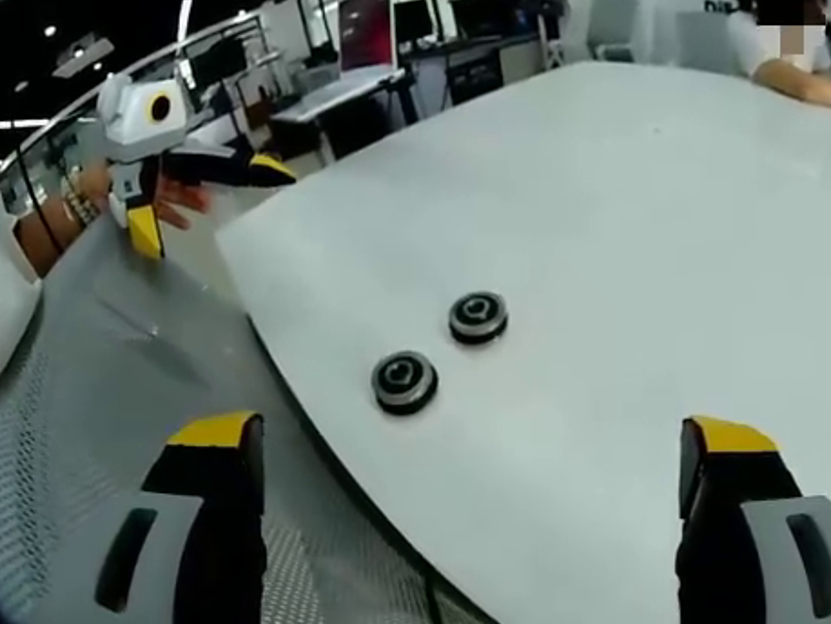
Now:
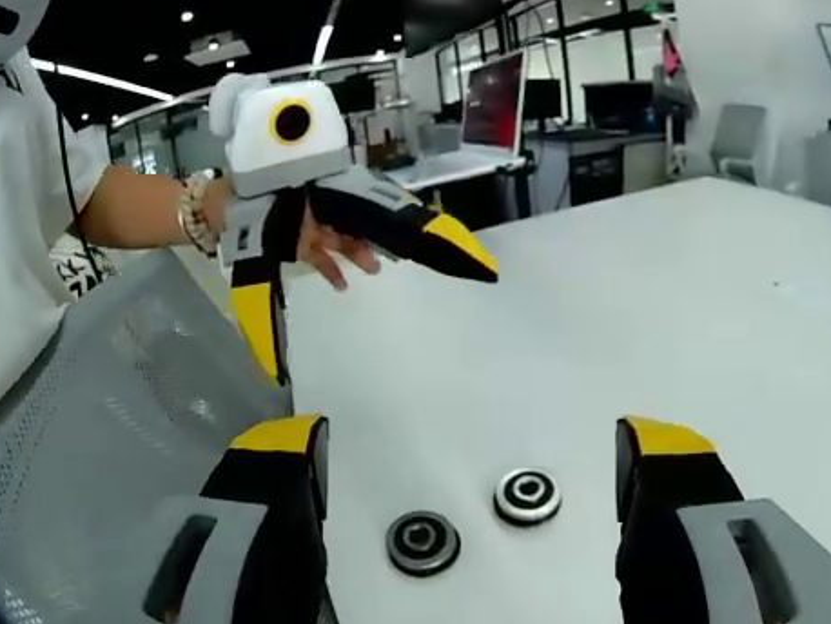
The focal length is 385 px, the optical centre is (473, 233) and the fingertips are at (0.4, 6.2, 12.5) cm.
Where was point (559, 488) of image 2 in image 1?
[501, 304]
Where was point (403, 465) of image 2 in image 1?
[358, 328]
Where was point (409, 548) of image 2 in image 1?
[393, 385]
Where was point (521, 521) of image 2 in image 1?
[477, 337]
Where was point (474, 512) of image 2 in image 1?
[435, 343]
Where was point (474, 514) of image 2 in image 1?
[435, 344]
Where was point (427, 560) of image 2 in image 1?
[411, 392]
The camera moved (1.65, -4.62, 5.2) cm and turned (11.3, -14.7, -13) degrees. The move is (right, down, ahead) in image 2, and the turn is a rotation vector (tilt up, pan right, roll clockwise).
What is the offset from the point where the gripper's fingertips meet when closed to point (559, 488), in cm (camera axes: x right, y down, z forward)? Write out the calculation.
Match in image 1: (501, 304)
Lens distortion: too large to triangulate
Depth ≈ 19.4 cm
Right of the camera ≈ 5.3 cm
Down from the camera ≈ 15.7 cm
Offset = (right, down, depth) − fingertips = (5.3, 15.7, 19.4) − (0.4, 6.2, 12.5) = (4.9, 9.5, 6.9) cm
Between the fingers? no
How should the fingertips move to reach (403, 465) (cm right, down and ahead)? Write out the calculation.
Match in image 1: (358, 328)
Lens distortion: too large to triangulate
Depth ≈ 24.1 cm
Right of the camera ≈ -5.1 cm
Down from the camera ≈ 16.9 cm
Offset = (right, down, depth) − fingertips = (-5.1, 16.9, 24.1) − (0.4, 6.2, 12.5) = (-5.5, 10.7, 11.6) cm
Between the fingers? no
